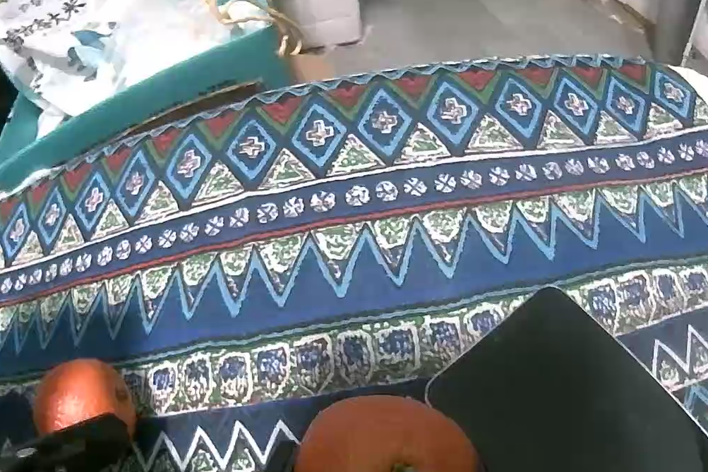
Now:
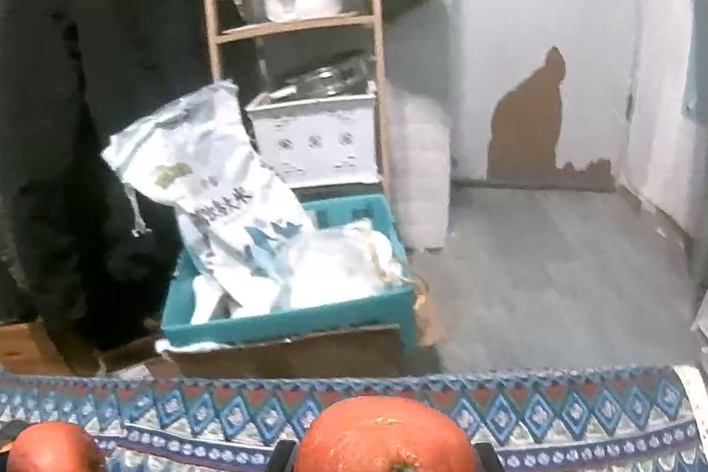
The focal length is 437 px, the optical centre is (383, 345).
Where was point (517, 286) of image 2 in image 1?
hidden
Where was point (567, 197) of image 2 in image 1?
out of view
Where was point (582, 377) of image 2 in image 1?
[521, 62]
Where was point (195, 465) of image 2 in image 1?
out of view
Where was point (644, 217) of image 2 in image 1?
[595, 5]
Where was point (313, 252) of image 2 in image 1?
[143, 25]
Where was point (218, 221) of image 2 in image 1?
[35, 34]
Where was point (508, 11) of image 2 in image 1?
out of view
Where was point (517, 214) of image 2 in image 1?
[444, 4]
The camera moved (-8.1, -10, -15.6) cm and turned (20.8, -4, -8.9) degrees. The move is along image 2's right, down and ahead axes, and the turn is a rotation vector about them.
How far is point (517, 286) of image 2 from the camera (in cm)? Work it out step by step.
In image 1: hidden, so can't triangulate
Depth by eye ≈ 114.8 cm
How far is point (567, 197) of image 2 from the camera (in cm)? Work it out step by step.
In image 1: out of view, so can't triangulate
Depth by eye ≈ 153.8 cm
